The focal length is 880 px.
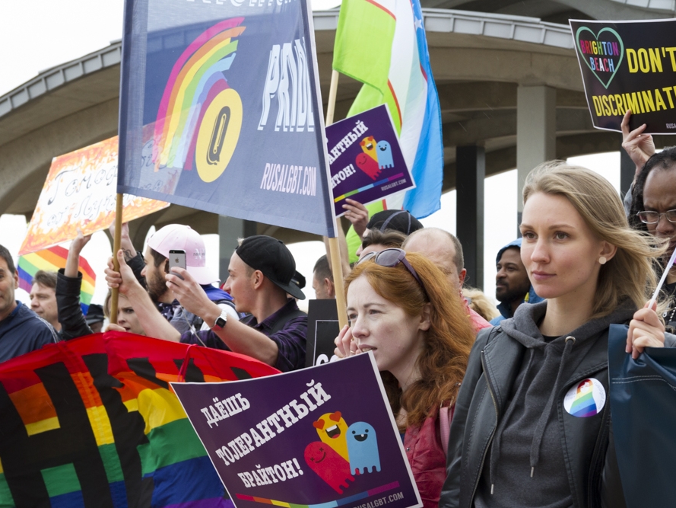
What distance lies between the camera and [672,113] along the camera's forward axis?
4.14 m

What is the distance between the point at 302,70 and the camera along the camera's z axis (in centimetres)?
332

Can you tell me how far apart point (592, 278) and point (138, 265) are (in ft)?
12.9

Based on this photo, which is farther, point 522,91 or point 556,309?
point 522,91

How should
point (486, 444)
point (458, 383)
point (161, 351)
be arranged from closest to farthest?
point (486, 444), point (458, 383), point (161, 351)

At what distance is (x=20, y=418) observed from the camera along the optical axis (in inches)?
155

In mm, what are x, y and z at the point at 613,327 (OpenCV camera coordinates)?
(684, 181, 2188)

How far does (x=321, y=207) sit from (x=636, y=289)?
117cm

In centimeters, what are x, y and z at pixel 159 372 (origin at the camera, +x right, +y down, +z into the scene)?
(-74, 49, 367)

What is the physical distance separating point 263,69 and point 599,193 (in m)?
1.59

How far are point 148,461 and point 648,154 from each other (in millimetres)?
2656

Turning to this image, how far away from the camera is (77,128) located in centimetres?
1917

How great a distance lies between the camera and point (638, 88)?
14.0 feet

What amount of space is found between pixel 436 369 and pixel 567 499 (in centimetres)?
80

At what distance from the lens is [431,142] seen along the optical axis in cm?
633

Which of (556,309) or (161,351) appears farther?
(161,351)

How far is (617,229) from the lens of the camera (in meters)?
2.38

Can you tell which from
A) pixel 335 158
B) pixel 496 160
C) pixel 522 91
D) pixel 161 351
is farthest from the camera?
pixel 496 160

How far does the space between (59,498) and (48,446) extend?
0.23 m

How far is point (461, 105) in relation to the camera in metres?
17.8

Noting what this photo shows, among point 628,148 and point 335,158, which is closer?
point 628,148

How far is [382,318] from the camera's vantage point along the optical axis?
2.94 meters

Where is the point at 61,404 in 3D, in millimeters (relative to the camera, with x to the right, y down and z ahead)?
(-1214, 657, 3883)
